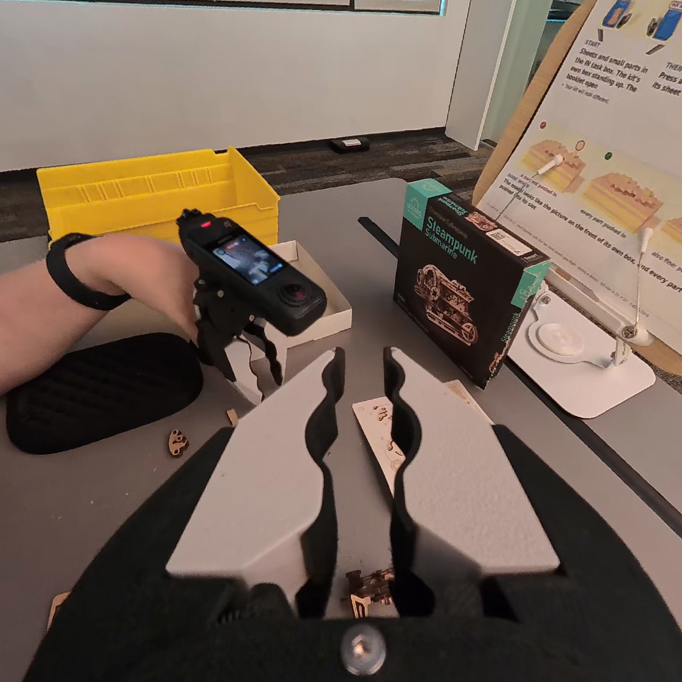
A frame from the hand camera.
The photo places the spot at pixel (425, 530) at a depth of 65 mm.
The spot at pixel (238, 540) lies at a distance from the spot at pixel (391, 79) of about 3612 mm.
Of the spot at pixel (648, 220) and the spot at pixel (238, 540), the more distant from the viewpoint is the spot at pixel (648, 220).
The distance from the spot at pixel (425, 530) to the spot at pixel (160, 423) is 413 mm.
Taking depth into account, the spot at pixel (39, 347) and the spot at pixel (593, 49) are 607 mm apart.
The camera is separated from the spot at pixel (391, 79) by 3076 mm.
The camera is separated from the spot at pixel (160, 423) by 417 mm.
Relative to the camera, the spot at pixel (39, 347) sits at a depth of 396 mm.
